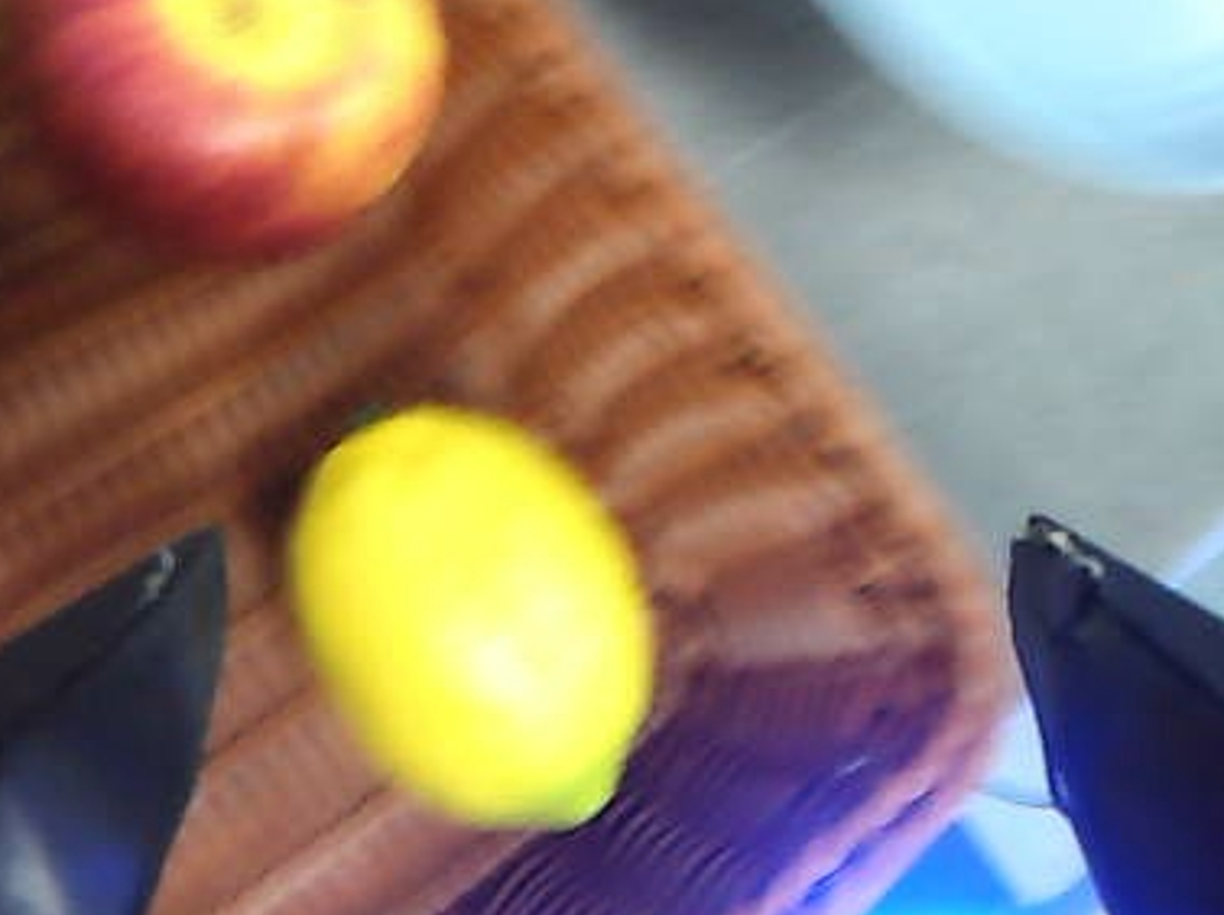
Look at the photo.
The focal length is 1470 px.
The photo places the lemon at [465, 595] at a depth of 0.25 m.
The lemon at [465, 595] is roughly 0.06 m across.
